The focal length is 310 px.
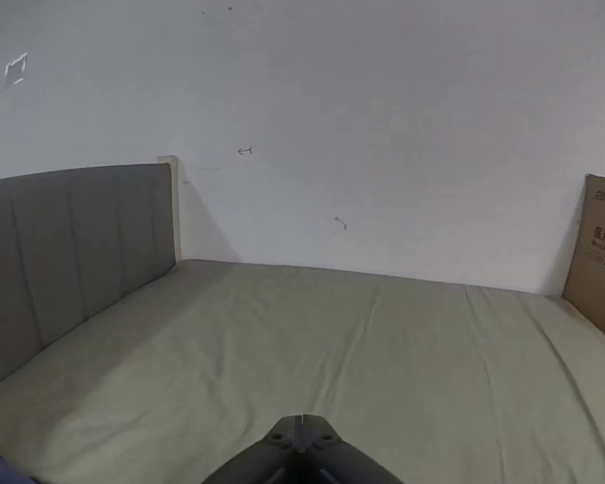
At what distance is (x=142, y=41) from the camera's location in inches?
37.66

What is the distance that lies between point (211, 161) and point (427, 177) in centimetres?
72.1

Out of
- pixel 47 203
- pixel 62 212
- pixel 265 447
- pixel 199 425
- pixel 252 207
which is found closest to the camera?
pixel 265 447

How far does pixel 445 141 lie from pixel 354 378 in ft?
2.610

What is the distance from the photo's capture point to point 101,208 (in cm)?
66.3

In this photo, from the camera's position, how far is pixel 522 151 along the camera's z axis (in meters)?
0.861

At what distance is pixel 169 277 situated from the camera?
0.918 m

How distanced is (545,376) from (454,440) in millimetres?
308

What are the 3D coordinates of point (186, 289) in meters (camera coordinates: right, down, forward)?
(-0.326, 0.127, 0.820)

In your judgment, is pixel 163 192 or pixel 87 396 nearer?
pixel 87 396

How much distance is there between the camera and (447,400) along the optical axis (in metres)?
0.413

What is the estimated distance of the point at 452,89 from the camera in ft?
2.828

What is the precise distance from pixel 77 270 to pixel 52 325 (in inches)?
5.48

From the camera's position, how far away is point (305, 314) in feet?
2.294

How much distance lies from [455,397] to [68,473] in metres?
0.571

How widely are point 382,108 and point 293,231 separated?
0.500 m

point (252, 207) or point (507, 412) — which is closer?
point (507, 412)

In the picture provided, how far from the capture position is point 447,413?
0.384 m

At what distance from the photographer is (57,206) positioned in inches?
20.48

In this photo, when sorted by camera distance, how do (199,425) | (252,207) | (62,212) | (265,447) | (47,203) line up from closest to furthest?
(265,447), (199,425), (47,203), (62,212), (252,207)

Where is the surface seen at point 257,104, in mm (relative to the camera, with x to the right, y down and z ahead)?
(-145, -461, 969)

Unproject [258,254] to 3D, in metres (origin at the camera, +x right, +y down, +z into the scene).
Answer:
(-0.155, 0.042, 1.082)

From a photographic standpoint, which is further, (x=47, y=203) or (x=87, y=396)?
(x=47, y=203)
